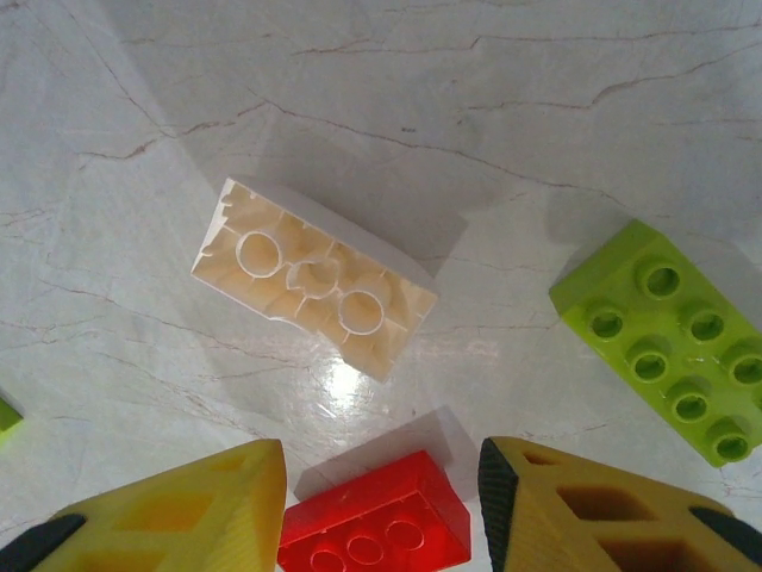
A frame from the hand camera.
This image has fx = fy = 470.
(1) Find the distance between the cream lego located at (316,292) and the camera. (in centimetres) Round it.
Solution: Around 13 centimetres.
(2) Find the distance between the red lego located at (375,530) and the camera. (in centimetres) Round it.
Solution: Around 15 centimetres.
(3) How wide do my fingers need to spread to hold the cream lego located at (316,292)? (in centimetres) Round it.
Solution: Around 3 centimetres.
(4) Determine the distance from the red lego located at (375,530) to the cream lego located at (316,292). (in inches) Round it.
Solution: Around 3 inches.
